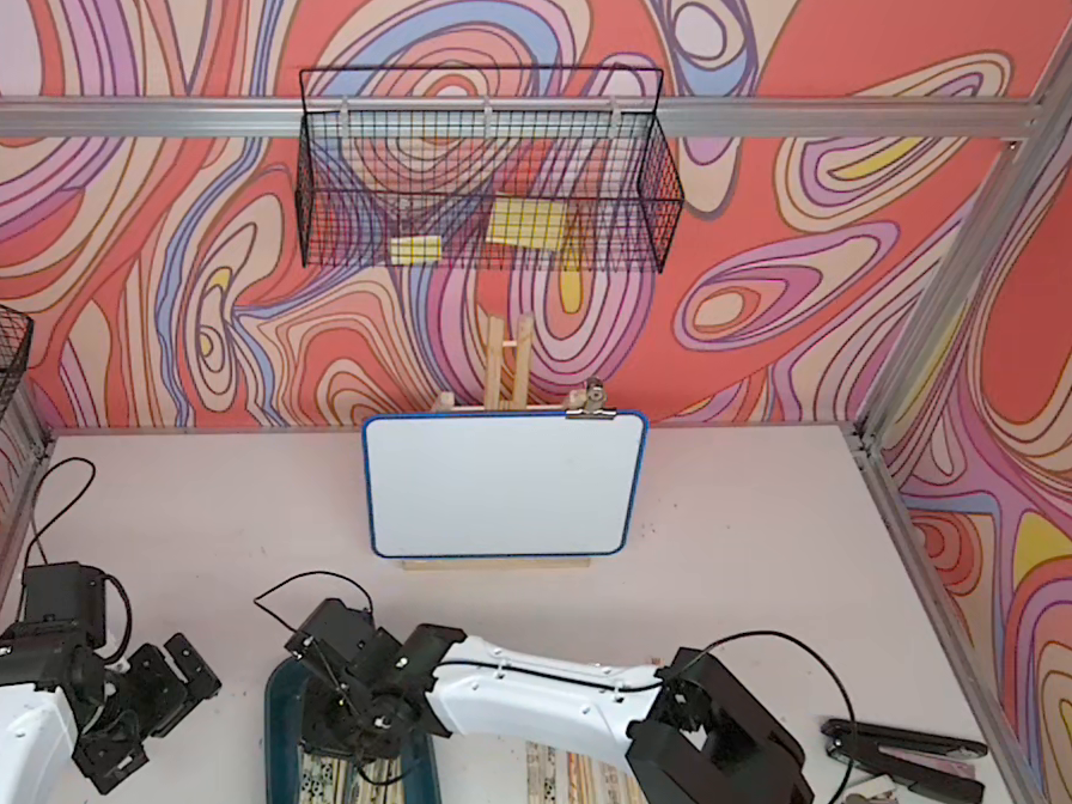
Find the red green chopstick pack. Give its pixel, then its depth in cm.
(585, 785), 90.2 cm
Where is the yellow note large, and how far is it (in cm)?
(517, 221), 91.3 cm
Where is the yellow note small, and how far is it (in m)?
(403, 251), 0.844 m
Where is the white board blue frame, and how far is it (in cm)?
(475, 485), 96.4 cm
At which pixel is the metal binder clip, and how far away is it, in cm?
(586, 403), 88.3 cm
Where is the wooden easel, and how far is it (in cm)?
(494, 404), 91.6 cm
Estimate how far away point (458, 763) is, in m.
0.93
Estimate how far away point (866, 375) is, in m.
1.20
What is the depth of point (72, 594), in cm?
66.4
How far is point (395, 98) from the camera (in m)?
0.92
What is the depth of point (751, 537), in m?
1.12
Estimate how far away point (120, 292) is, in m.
1.10
